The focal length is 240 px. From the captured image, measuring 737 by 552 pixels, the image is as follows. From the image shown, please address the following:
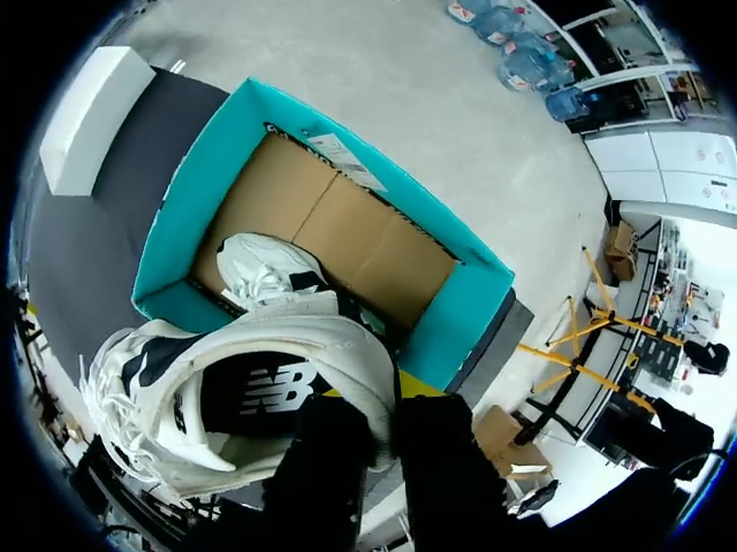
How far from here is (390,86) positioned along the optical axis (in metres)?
1.001

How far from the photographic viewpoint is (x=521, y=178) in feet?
4.376

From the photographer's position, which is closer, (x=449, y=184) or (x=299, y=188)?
(x=299, y=188)

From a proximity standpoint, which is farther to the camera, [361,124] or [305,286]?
[361,124]

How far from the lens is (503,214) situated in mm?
1344

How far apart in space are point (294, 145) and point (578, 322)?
8.811 ft

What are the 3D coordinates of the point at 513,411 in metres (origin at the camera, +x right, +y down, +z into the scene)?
(1.188, 1.199, 1.806)

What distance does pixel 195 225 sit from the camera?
25.3 centimetres

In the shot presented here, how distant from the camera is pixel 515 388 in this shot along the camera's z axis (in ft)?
5.668

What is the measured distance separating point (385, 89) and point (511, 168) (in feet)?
3.050

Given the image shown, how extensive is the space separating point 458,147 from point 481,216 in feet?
1.404

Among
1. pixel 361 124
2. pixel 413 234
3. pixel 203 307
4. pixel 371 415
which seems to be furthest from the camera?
pixel 361 124

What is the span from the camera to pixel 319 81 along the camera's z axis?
0.899 m

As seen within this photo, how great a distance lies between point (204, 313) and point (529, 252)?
1.748 m

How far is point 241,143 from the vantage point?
0.241 m

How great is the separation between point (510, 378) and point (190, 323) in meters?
2.054

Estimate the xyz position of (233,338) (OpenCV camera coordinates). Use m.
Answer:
(-0.063, 0.023, 0.084)

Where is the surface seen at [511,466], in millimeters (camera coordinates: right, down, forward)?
(992, 1445, 1299)

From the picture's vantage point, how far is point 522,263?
4.800ft

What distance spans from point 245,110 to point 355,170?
6.49 inches

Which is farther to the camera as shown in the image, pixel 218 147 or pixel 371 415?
pixel 218 147

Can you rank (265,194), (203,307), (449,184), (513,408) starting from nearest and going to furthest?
(203,307)
(265,194)
(449,184)
(513,408)

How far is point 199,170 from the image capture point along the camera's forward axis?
191mm
